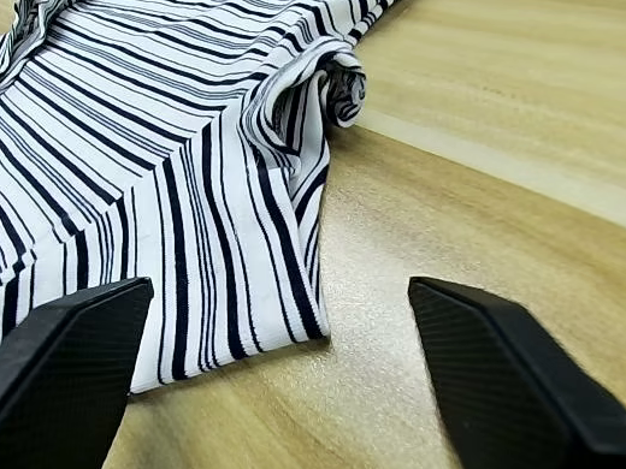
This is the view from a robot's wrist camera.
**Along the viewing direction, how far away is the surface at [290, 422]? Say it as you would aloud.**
Nine centimetres.

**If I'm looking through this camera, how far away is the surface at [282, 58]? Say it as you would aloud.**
Eighteen centimetres.

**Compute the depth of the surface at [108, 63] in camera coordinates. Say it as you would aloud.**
Twenty-four centimetres.

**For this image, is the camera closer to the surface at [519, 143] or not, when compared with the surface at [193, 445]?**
No.

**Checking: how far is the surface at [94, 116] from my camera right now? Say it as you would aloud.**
Twenty centimetres.

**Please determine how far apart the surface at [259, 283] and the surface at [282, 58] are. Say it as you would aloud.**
Eleven centimetres.

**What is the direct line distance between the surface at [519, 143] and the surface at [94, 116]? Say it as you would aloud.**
Twenty-one centimetres.

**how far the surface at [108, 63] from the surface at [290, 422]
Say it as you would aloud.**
Twenty-five centimetres.

